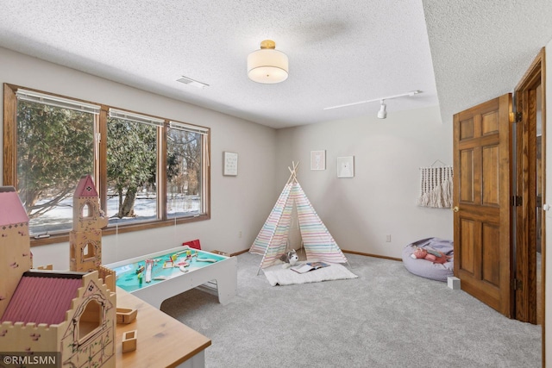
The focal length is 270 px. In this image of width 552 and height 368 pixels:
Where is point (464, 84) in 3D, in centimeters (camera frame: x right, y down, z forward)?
(165, -88, 234)

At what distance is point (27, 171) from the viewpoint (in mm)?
2441

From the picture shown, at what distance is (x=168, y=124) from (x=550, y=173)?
12.1ft

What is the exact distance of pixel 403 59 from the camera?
2422 mm

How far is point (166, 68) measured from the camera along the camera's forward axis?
2627mm

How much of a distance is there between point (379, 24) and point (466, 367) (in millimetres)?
2422

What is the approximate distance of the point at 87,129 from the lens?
111 inches

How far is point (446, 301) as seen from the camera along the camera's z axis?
2729 mm

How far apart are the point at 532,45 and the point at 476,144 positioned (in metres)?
1.27

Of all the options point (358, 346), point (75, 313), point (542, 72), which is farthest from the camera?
point (358, 346)

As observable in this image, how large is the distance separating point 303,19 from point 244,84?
50.8 inches

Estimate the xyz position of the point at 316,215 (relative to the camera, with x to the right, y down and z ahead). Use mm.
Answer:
(608, 484, 4055)

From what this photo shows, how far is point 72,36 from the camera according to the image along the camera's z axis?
2066mm

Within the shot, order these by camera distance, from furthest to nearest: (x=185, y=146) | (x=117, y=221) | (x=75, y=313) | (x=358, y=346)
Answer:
(x=185, y=146)
(x=117, y=221)
(x=358, y=346)
(x=75, y=313)

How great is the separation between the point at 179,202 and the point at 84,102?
5.33 ft

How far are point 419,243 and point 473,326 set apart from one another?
5.77ft

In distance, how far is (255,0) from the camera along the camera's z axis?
5.45 ft

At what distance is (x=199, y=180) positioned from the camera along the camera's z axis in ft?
13.2

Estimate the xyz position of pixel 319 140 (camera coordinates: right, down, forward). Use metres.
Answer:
(0.81, -0.80, 4.98)

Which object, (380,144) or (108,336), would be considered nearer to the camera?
(108,336)

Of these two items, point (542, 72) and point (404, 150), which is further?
point (404, 150)

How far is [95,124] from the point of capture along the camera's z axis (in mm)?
2854

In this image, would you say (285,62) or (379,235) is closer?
(285,62)
